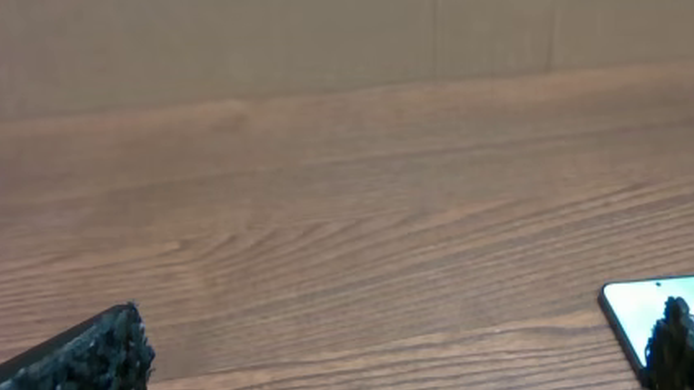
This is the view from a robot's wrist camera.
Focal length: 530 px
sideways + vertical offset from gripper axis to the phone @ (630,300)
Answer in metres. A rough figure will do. You'd move 0.13 m right and 0.15 m down.
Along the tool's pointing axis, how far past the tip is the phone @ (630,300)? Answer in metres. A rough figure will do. Around 0.17 m forward.
